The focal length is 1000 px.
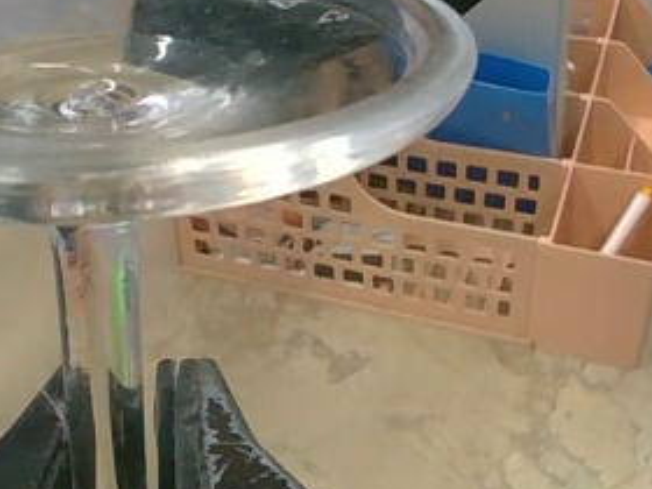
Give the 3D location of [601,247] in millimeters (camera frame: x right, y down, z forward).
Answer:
(170, 2, 652)

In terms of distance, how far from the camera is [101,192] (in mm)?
73

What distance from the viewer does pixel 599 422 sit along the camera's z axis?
2.034 feet

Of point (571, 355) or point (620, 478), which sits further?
point (571, 355)

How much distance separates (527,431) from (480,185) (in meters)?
0.173

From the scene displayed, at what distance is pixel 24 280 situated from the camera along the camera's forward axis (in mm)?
729

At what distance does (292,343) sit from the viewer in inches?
26.53

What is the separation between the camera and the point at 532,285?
0.632 metres

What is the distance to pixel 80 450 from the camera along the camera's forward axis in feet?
0.364

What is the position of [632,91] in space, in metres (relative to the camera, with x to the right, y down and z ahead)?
(0.225, -0.114, 0.774)

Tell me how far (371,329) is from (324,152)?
607 millimetres

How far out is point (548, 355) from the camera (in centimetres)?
66.1

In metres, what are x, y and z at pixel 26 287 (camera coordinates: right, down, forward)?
(-0.223, 0.032, 0.723)

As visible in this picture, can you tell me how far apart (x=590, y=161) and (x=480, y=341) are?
0.155 m

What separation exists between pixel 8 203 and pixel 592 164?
68.5cm

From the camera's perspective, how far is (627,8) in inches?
32.99

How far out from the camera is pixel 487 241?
24.51 inches

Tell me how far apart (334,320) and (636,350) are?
7.49 inches

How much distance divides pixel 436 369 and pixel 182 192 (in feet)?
1.936
